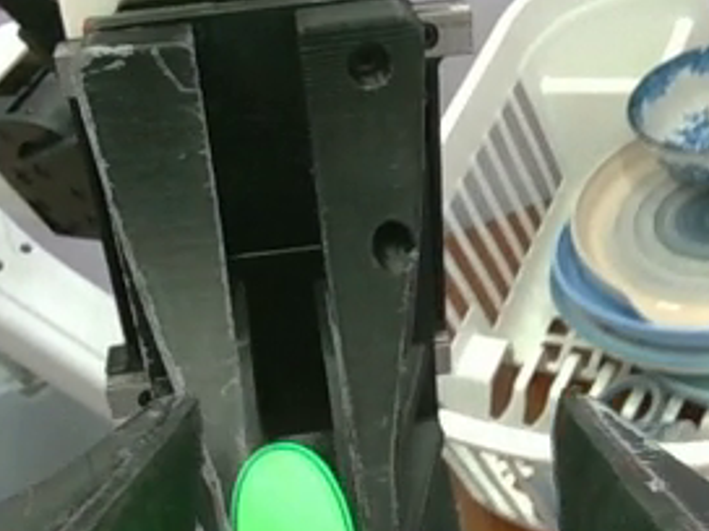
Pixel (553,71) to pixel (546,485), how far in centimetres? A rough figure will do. 32
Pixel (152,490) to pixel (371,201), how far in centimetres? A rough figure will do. 8
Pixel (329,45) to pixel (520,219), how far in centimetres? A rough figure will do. 59
